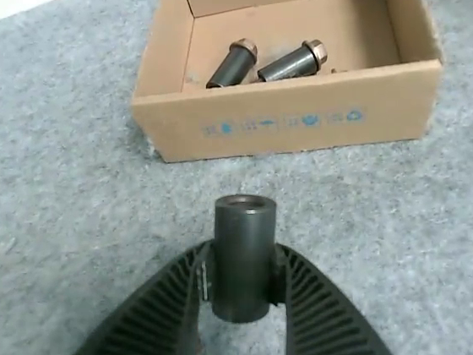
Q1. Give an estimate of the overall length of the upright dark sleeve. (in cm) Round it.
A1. About 4cm.

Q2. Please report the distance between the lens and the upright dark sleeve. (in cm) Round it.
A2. About 11cm.

